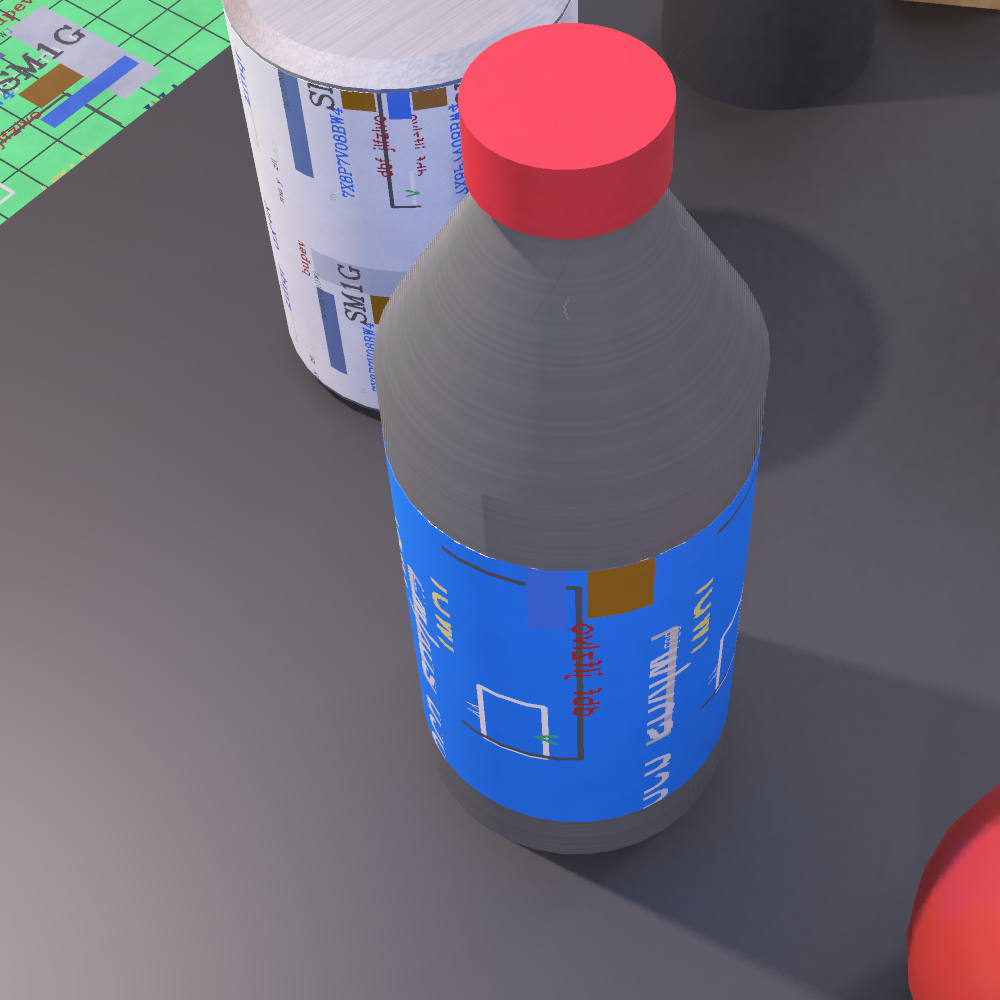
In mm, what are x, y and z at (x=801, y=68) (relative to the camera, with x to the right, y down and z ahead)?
(82, -117, 487)

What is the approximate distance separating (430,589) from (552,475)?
50mm

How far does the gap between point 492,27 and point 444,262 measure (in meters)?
0.103

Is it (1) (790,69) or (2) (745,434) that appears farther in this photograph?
(1) (790,69)

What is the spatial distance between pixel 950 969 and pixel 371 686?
0.144 metres

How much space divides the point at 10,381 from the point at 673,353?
23.7 cm

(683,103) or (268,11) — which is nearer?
(268,11)

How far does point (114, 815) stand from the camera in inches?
14.88

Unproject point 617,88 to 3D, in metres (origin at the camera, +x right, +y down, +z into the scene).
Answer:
(0.016, -0.057, 0.247)

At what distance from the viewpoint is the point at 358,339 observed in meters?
0.415

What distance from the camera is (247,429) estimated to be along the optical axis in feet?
1.438

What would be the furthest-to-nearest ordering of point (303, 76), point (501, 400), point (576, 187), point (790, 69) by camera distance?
1. point (790, 69)
2. point (303, 76)
3. point (501, 400)
4. point (576, 187)

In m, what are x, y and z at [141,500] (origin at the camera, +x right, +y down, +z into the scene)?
(-0.085, 0.000, 0.427)

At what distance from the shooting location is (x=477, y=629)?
0.308 meters

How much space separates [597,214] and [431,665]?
0.118 metres

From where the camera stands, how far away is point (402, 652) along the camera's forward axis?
399 mm

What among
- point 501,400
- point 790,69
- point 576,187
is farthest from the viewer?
point 790,69

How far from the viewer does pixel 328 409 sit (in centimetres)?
44.1

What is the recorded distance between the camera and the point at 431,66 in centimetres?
35.0

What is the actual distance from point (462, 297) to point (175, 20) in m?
1.387

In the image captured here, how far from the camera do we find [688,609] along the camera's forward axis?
1.002ft

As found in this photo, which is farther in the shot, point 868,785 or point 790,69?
point 790,69

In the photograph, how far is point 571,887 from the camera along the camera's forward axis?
1.195ft
